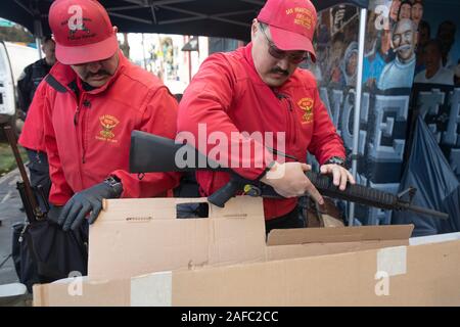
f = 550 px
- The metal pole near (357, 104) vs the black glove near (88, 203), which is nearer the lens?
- The black glove
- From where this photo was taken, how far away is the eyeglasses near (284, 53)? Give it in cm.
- 157.6 cm
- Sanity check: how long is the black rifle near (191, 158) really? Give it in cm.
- 91.0 cm
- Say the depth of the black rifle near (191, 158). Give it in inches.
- 61.2 in
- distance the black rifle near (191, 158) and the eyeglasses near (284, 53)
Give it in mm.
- 405 mm
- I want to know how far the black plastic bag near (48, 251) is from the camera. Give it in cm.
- 176.9 cm
